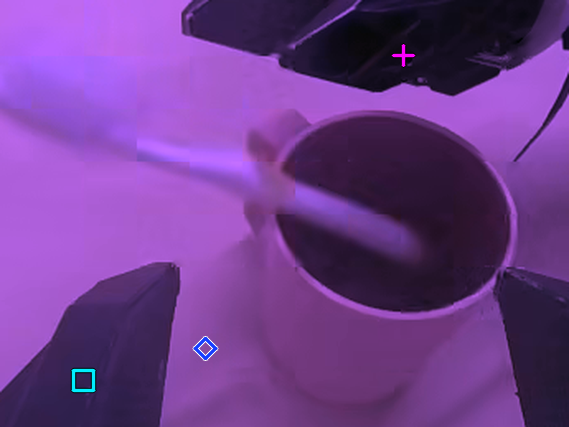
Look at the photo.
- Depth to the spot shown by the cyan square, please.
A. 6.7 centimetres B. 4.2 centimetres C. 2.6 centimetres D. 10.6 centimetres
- A. 6.7 centimetres
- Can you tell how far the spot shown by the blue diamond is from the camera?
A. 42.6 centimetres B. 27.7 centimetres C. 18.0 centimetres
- B. 27.7 centimetres
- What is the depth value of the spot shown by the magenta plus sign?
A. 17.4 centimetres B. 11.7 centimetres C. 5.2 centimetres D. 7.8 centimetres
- A. 17.4 centimetres
